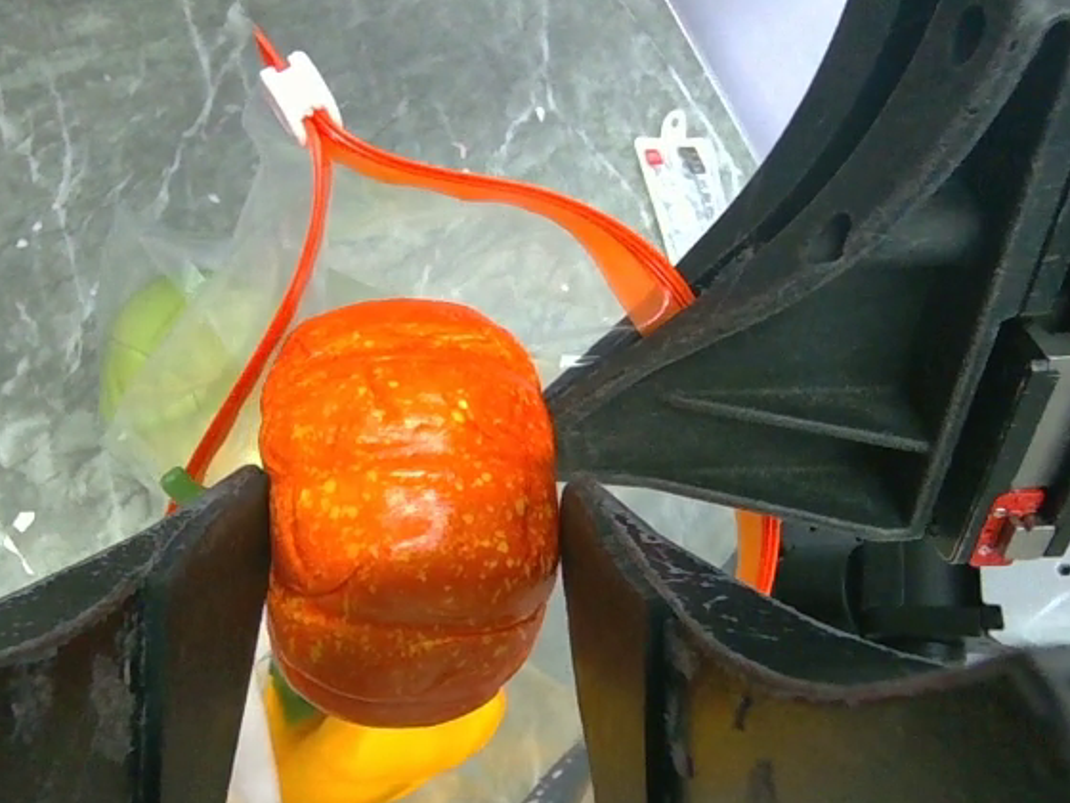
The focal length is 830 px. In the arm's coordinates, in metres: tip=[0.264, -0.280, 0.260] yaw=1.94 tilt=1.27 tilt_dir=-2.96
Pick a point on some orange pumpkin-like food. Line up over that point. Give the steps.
Orange pumpkin-like food: pixel (402, 412)
Where the gripper would land: (415, 484)
Gap right in the picture ≈ -0.013 m
Gap up in the picture ≈ 0.006 m
Picture right, in the arm's axes = (cos(yaw), sin(yaw)) = (cos(1.94), sin(1.94)) = (-0.361, 0.933)
Picture up, in the arm's axes = (-sin(yaw), cos(yaw)) = (-0.933, -0.361)
Move = gap right × picture right + gap up × picture up = -0.013 × (-0.361, 0.933) + 0.006 × (-0.933, -0.361) = (-0.001, -0.014) m
New position = tip + move = (0.264, -0.280) + (-0.001, -0.014) = (0.263, -0.294) m
Length of the move = √((-0.001)² + (-0.014)²) = 0.014 m
Already lined up (within 0.02 m)? 0.014 < 0.02, so yes
